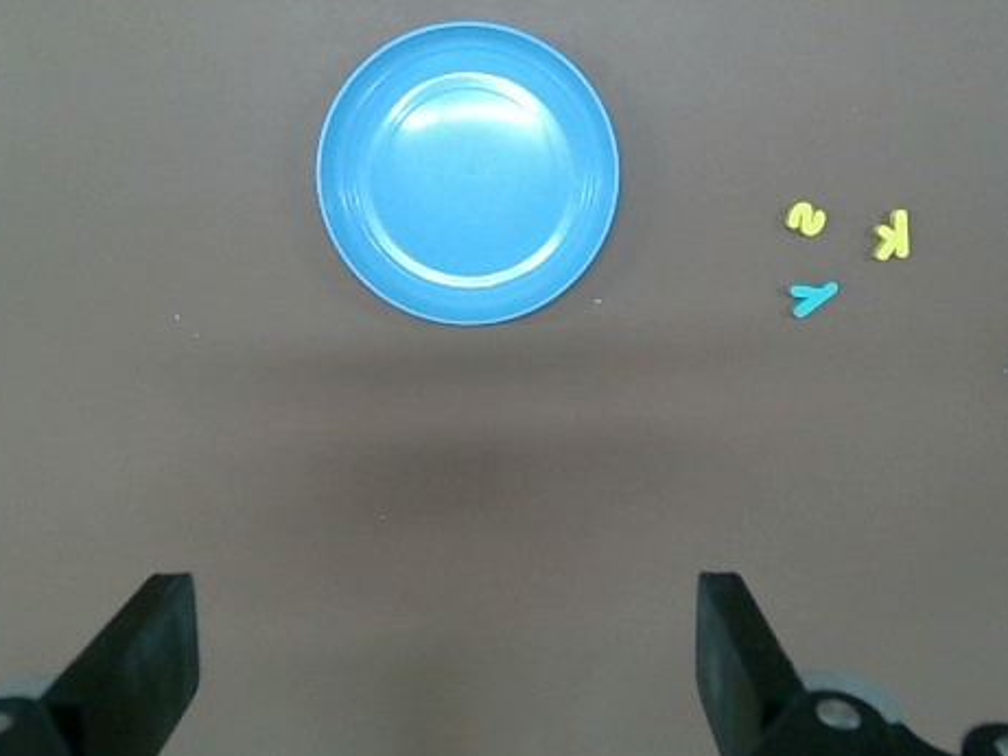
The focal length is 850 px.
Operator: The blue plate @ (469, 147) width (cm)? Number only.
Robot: 20
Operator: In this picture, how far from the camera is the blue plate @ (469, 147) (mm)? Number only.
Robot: 564
